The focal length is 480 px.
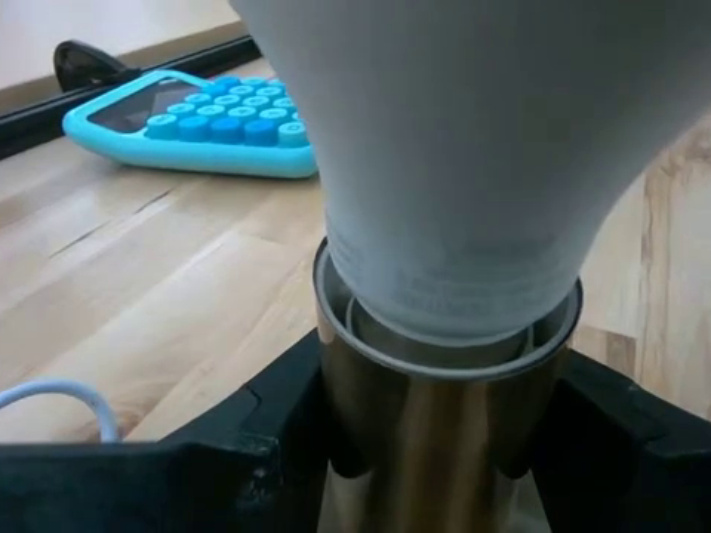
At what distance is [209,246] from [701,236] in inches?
8.55

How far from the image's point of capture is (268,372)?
81 mm

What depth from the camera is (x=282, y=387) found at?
75mm

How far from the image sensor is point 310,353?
8.9 centimetres

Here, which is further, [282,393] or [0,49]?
[0,49]

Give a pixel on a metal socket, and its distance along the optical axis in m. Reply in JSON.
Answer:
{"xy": [440, 443], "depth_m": 0.068}

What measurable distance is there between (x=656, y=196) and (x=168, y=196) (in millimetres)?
250

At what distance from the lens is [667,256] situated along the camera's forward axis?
191mm

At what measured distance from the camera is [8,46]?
501mm

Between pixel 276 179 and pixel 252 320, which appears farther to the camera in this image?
pixel 276 179

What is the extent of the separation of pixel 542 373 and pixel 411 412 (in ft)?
0.06

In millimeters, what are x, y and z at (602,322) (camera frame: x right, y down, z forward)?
(87, 20, 163)

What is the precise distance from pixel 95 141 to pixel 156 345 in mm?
157

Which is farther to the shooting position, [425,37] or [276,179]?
[276,179]

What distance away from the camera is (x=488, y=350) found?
0.07 m

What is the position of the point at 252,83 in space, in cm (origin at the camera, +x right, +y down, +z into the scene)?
(-6.6, -11.8, 31.5)

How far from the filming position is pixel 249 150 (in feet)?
0.82

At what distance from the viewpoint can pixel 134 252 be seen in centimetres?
21.6
